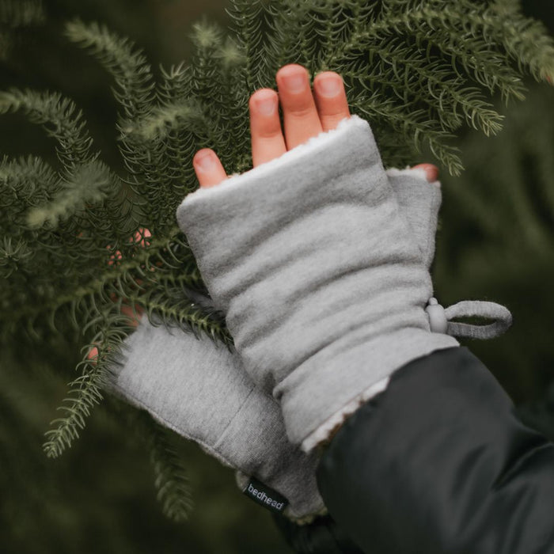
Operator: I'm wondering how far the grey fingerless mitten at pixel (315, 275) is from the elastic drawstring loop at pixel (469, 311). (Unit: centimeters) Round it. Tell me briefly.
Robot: Straight line: 8 cm.
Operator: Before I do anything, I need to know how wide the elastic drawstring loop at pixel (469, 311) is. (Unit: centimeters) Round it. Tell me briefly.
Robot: 2 cm wide.
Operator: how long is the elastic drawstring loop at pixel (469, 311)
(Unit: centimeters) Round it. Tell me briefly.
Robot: I make the elastic drawstring loop at pixel (469, 311) about 4 cm.
